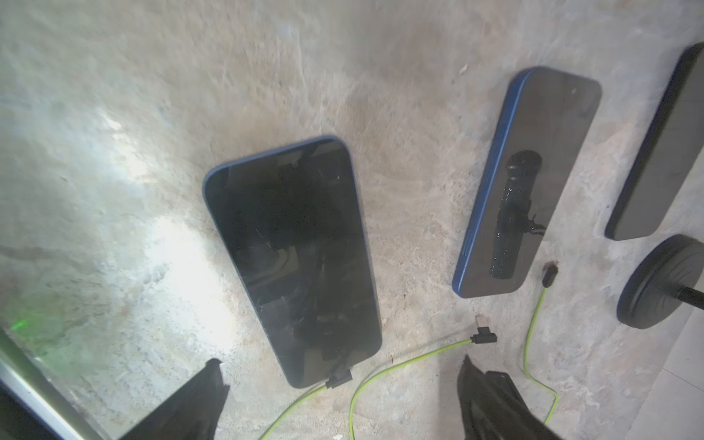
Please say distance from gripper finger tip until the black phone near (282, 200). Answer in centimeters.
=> About 7.4 centimeters.
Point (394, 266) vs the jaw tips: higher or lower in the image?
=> Higher.
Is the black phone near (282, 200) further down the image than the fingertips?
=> No.
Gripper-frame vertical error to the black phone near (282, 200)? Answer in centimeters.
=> 4.5 centimeters up.
